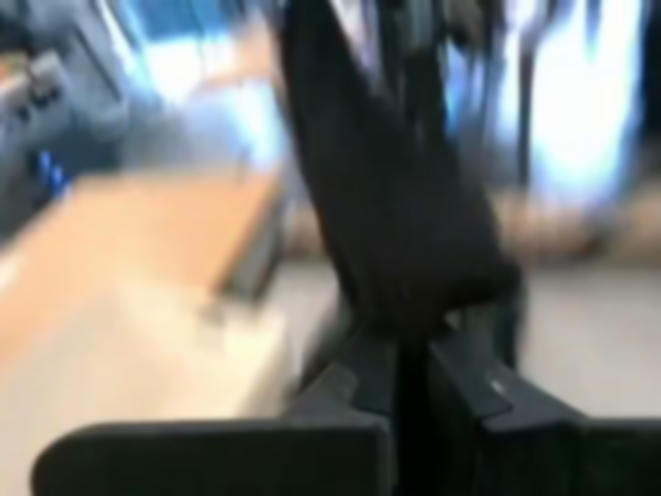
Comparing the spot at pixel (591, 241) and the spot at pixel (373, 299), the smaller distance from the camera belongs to the spot at pixel (373, 299).
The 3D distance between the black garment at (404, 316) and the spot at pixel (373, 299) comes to 0.8 cm.
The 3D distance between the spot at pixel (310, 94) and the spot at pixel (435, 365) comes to 6.8 cm.
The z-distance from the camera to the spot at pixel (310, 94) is 10.5 cm.
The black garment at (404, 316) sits 9.8 cm from the camera.
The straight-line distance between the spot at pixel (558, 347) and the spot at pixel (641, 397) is 11.2 cm.
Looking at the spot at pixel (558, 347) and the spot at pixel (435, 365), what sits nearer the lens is the spot at pixel (435, 365).
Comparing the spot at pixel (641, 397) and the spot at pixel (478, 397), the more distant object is the spot at pixel (641, 397).
